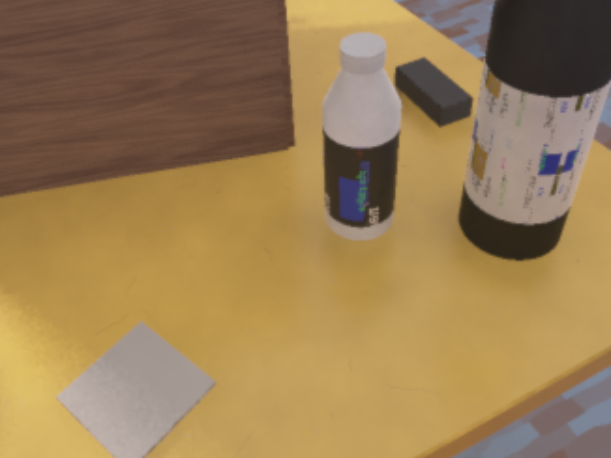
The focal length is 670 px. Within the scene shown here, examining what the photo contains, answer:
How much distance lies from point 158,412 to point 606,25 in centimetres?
35.3

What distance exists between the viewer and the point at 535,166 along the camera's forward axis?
1.455ft

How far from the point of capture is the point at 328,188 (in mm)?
509

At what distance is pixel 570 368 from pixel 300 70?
1.275ft

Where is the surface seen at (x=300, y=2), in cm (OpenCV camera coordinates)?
(-0.6, -27.4, 78.7)

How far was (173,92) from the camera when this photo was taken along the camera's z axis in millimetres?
535

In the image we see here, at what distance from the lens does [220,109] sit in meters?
0.558

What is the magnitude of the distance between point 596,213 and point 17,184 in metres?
0.484

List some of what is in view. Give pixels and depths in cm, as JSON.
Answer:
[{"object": "box", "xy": [433, 92], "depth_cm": 61.7}, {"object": "bottle", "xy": [360, 141], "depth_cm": 45.6}, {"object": "tile", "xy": [135, 395], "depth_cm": 44.3}]

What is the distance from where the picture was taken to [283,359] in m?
0.463

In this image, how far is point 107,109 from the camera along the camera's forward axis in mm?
534

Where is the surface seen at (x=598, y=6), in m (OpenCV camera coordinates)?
(0.159, -0.121, 0.367)

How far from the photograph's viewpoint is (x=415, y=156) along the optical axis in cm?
59.4

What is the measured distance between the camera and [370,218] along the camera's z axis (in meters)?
0.513
